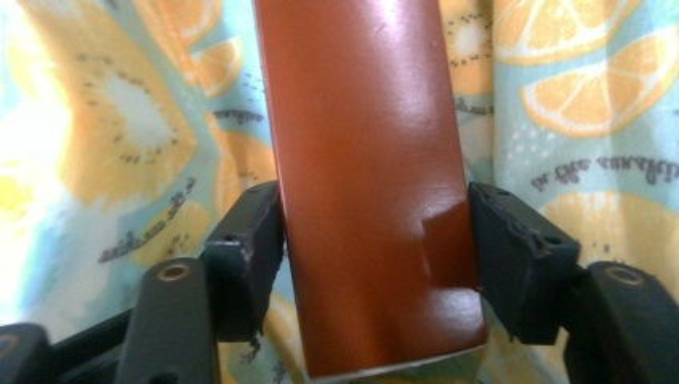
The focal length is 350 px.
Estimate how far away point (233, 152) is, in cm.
13.2
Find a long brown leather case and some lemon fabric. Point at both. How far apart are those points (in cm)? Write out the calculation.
Long brown leather case: pixel (361, 111), depth ≈ 8.9 cm
Lemon fabric: pixel (580, 68), depth ≈ 8.9 cm
Gap across the image ≈ 5.8 cm
Depth gap = 8.9 - 8.9 = 0.0 cm
Straight-line distance = √(gap across the image² + depth gap²) = √(5.8² + 0.0²) = 5.8 cm
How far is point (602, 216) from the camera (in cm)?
8.3
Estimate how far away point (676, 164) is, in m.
0.07
